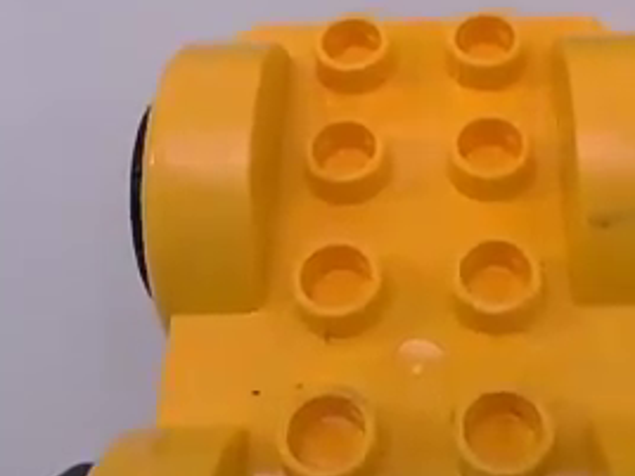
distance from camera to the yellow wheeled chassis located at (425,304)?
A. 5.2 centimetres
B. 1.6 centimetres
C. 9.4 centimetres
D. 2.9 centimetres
C
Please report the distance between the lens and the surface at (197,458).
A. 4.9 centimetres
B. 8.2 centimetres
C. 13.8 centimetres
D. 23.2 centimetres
B
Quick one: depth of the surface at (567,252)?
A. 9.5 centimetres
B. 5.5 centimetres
A
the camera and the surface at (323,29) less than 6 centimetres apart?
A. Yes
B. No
B
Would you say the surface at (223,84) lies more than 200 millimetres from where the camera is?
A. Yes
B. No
B
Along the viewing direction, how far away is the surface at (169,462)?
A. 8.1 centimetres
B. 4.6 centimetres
A
